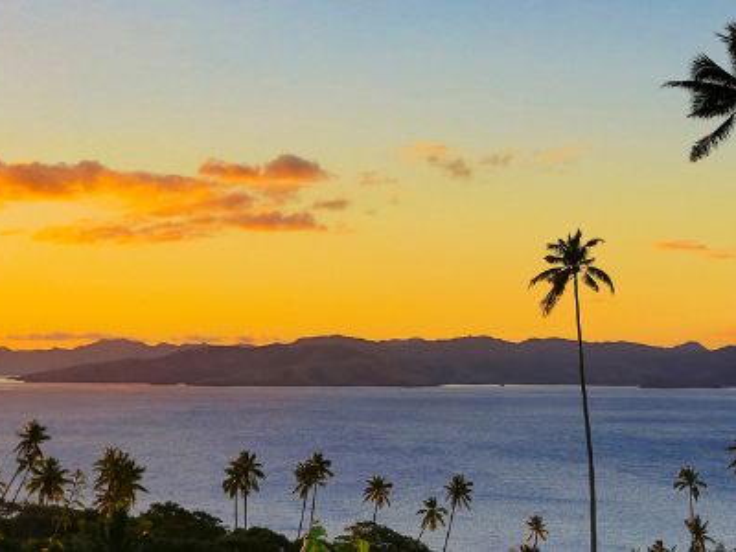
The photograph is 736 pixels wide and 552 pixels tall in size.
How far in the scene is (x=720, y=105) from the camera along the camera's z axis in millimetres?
40140

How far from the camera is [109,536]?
74.8 feet

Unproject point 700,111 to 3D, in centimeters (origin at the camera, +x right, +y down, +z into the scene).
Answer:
(1117, -555, 4015)

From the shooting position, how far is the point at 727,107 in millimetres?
40211

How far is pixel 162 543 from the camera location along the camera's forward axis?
66.2m

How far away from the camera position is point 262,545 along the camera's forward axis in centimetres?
7345

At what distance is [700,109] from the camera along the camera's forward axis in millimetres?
40119

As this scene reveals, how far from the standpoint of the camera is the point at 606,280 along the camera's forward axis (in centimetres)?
6708

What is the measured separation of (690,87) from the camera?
40.2 meters

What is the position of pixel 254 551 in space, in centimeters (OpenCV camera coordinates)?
(-692, 1679, 7194)

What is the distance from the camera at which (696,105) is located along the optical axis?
40083 mm
